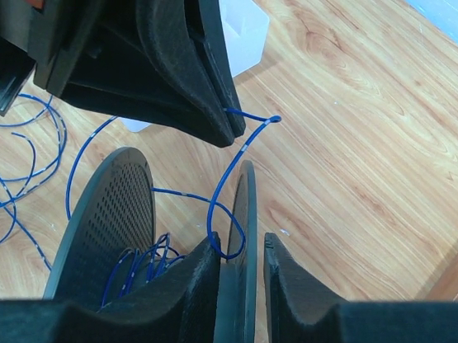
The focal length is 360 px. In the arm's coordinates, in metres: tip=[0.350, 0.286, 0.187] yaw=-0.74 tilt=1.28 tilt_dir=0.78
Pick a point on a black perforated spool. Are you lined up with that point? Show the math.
Black perforated spool: pixel (110, 223)
Spot straight below the gripper: (219, 296)
Error right in the image ~ -0.061 m
Error up in the image ~ 0.013 m
Image right, in the arm's axes = (cos(yaw), sin(yaw)) = (cos(-0.74), sin(-0.74)) = (0.738, -0.674)
Image up, in the arm's axes = (-sin(yaw), cos(yaw)) = (0.674, 0.738)
Move = error right * image right + error up * image up = -0.061 * (0.738, -0.674) + 0.013 * (0.674, 0.738) = (-0.036, 0.051) m
Goal = tip + move = (0.350, 0.286) + (-0.036, 0.051) = (0.314, 0.337) m
Distance to move = sqrt((-0.036)**2 + 0.051**2) = 0.062 m
Lined up (within 0.02 m)? 0.062 >= 0.02, so no
